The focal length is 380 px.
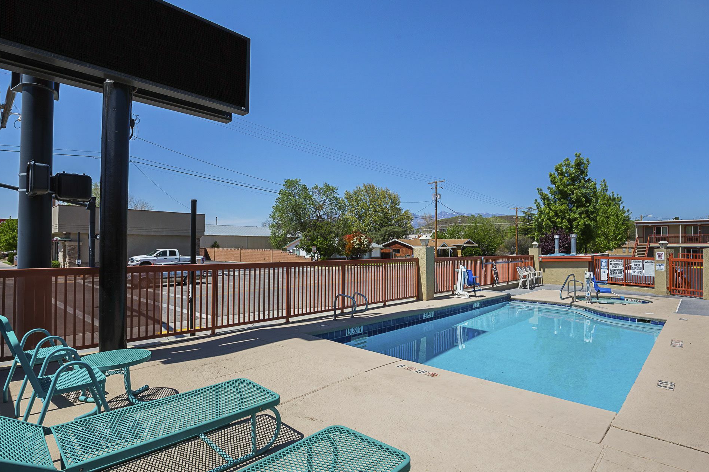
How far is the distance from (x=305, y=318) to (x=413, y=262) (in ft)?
13.1

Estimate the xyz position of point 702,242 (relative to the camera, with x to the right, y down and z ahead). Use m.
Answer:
(38.91, 0.81, 41.84)

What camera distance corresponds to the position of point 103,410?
106 inches

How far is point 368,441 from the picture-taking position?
6.81 feet

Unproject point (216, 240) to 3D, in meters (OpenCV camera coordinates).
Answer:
(-21.06, 0.76, 57.36)

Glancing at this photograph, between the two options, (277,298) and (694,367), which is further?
(277,298)

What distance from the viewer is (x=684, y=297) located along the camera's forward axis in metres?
12.6

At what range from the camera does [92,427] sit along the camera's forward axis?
2136 mm

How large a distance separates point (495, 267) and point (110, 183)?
13261 mm

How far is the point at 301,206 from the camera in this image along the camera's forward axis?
2259 inches

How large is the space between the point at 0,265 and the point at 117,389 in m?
42.2

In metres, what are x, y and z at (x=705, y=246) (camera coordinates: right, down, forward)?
(31.30, 1.01, 33.36)

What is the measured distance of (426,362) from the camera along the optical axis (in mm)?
6358

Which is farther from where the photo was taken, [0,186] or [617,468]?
[0,186]

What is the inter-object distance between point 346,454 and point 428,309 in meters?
7.57

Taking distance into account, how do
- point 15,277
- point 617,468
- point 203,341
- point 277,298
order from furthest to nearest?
point 277,298, point 203,341, point 15,277, point 617,468

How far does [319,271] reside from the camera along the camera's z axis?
27.1 ft

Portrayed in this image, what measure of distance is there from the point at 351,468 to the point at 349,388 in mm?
2146

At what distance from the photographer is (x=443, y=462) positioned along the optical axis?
2.54 meters

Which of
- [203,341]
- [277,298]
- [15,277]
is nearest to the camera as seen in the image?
[15,277]

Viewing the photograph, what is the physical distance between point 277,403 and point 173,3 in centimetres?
529

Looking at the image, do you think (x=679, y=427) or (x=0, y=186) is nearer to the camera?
(x=679, y=427)

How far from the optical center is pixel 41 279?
15.7ft
